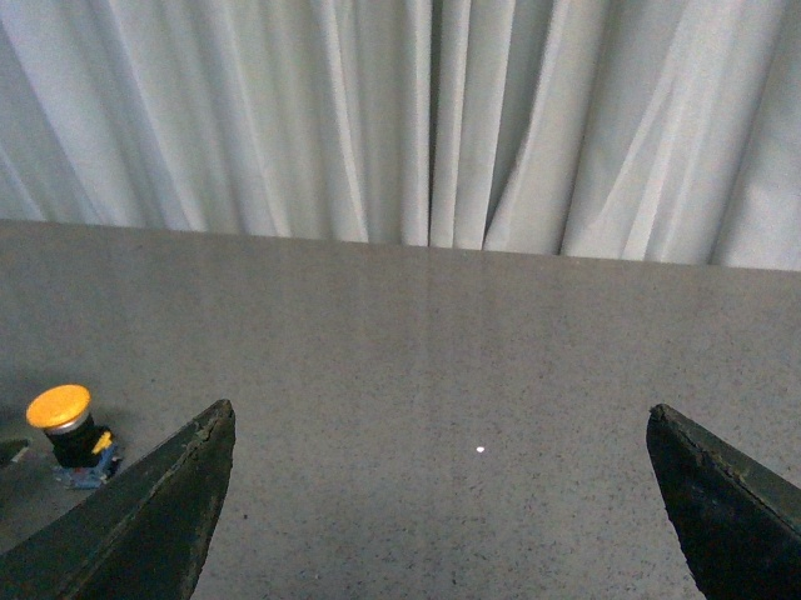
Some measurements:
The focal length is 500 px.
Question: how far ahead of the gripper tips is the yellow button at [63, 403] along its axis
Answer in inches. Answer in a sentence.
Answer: Along the gripper's pointing direction, the yellow button at [63, 403] lies ahead of the fingertips by 7.3 in.

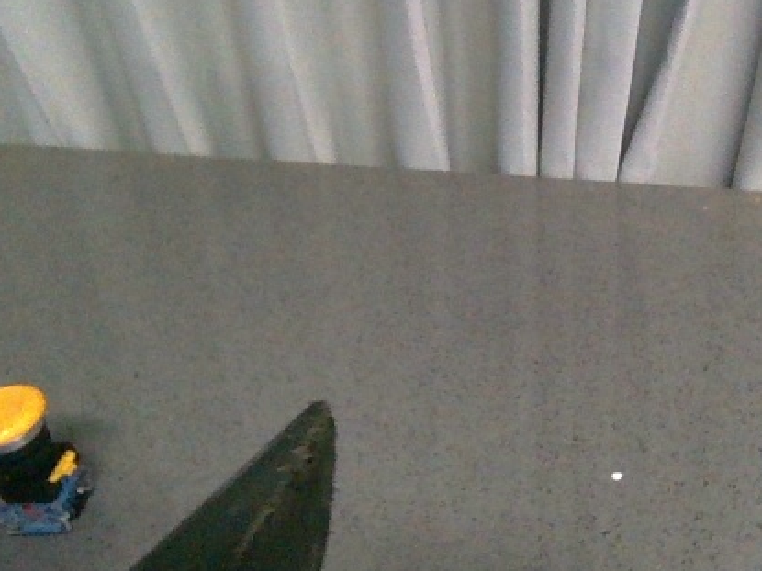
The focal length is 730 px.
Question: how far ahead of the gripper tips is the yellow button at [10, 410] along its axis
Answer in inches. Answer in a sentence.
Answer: Along the gripper's pointing direction, the yellow button at [10, 410] lies ahead of the fingertips by 7.2 in.

